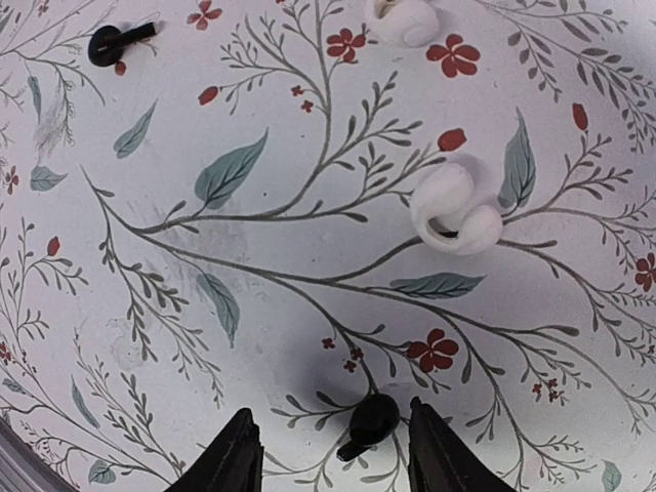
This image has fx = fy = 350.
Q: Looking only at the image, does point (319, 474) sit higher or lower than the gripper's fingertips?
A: lower
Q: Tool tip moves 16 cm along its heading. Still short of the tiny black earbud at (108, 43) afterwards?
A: no
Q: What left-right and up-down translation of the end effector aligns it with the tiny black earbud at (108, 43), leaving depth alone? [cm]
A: 8.8 cm left; 11.5 cm up
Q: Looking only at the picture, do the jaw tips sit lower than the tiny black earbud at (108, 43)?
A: yes
